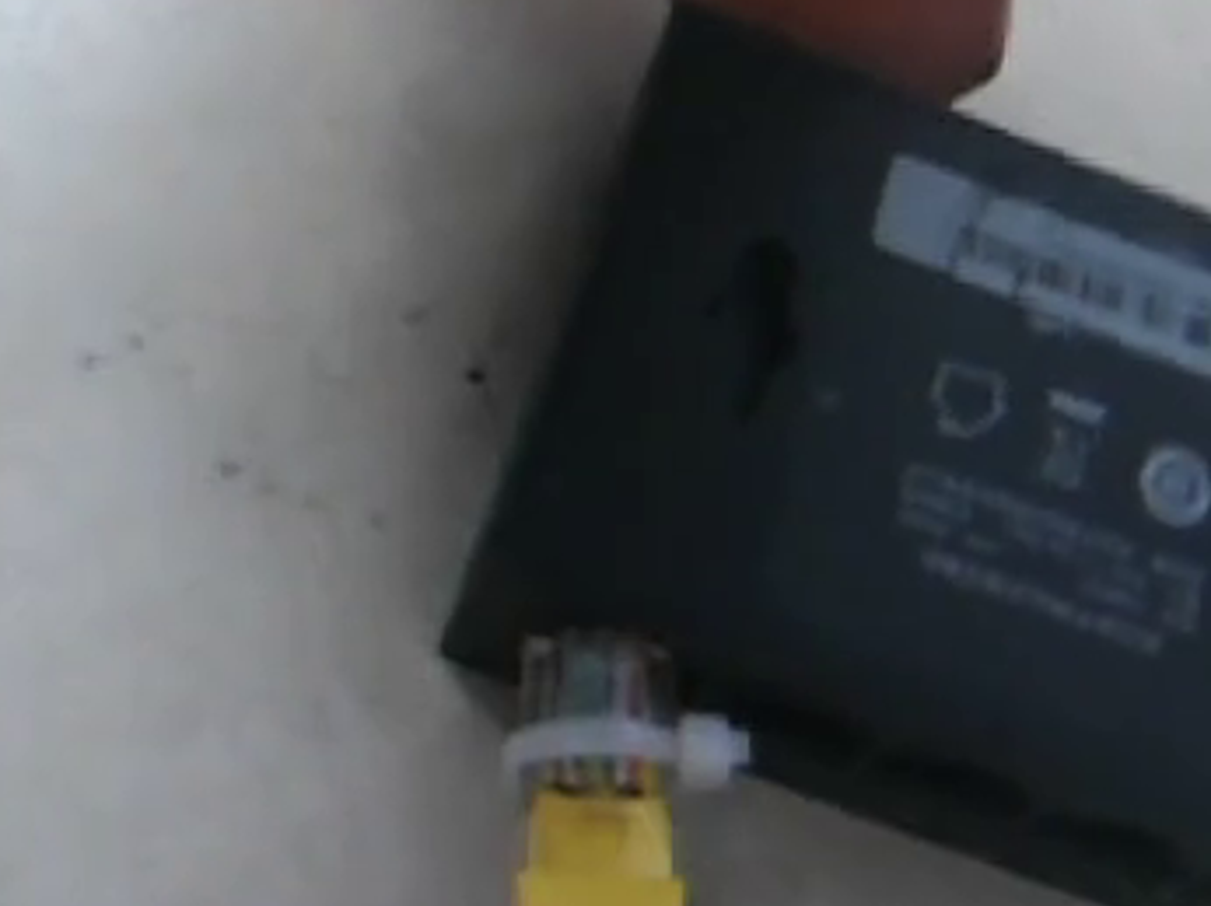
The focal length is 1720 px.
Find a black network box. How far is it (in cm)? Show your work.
Position in the image: (1093, 533)
Edges: (949, 840), (1186, 208)
Size in pixels = √((1186 - 949)² + (840 - 208)²) = 675 px
Real size ≈ 5.4 cm
Depth = focal length · real size / size in pixels = 1720 · 5.4 / 675 = 13.8 cm
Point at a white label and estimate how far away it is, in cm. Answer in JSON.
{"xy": [1079, 274], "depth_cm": 13.5}
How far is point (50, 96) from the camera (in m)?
0.153
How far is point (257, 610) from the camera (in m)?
0.143
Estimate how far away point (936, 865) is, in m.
0.147
